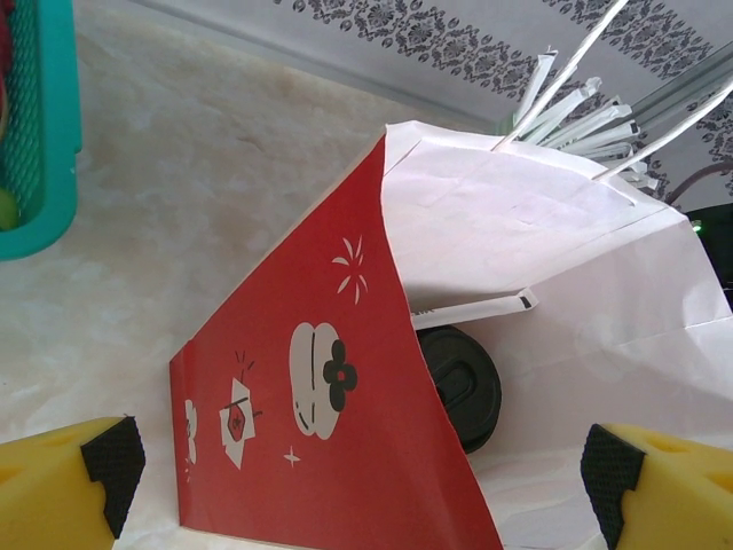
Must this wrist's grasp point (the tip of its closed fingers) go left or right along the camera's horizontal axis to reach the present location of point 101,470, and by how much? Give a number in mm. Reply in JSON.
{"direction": "left", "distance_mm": 48}

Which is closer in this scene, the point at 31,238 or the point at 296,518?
the point at 296,518

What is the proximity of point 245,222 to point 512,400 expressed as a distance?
0.261m

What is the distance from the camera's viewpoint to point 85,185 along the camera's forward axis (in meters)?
0.334

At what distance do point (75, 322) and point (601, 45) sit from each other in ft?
2.316

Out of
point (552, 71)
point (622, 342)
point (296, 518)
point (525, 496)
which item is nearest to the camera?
point (296, 518)

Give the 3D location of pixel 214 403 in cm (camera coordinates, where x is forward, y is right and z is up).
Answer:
(22.9, -7.4, -6.4)

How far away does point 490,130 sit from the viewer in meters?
0.713

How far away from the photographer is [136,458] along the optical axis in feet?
0.308

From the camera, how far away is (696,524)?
65mm

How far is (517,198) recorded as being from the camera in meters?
0.208

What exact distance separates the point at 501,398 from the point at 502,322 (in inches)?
2.24

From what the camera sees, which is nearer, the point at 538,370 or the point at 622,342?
the point at 622,342

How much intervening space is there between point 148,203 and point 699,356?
0.379 meters

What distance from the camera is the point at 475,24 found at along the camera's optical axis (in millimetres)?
545

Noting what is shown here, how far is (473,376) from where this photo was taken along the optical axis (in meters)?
0.301

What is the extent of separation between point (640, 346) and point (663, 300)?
2.9 cm

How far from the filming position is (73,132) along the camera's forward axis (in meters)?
0.237

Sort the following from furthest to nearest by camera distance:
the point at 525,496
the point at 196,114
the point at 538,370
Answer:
the point at 196,114 → the point at 538,370 → the point at 525,496

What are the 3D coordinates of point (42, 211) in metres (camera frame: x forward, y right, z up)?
(0.215, -0.153, 0.033)

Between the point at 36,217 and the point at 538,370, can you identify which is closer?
the point at 36,217

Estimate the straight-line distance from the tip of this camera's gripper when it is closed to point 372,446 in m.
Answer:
0.036

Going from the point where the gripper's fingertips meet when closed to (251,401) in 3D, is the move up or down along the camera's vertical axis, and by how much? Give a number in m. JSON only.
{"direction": "down", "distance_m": 0.019}

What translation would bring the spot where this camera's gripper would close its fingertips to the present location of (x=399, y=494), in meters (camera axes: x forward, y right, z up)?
(0.022, 0.010, -0.022)

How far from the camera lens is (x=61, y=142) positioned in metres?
0.231

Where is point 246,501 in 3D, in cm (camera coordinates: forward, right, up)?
(19.6, -4.9, -9.7)

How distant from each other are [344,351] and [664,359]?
0.200 meters
